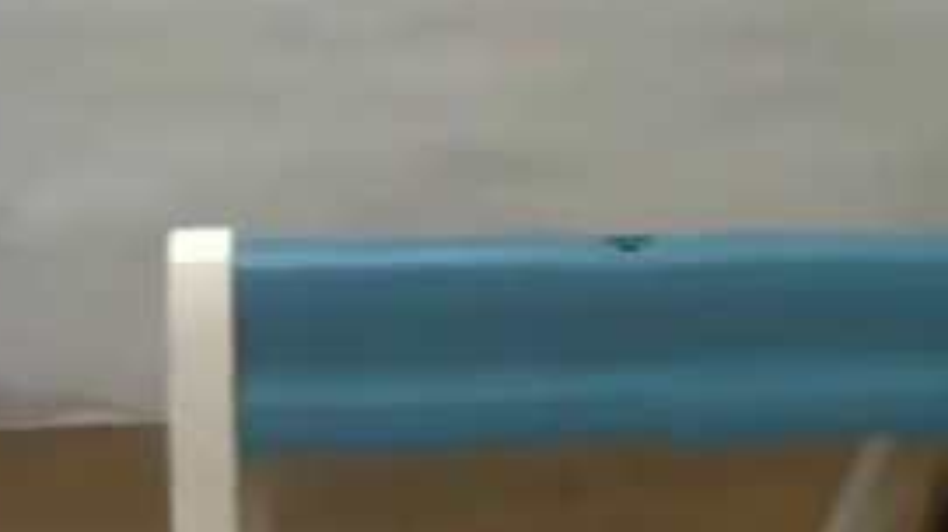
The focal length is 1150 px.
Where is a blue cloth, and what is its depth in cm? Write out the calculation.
Position in the image: (536, 337)
Opposite edges: (620, 239), (622, 438)
Span in the image = √((622 - 620)² + (438 - 239)²) = 199 px
Real span ≈ 6.9 cm
Depth = focal length × real span / span in the image = 1150 × 6.9 / 199 = 39.9 cm
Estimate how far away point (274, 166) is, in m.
0.639
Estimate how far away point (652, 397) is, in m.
0.383
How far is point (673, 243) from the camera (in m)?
0.379
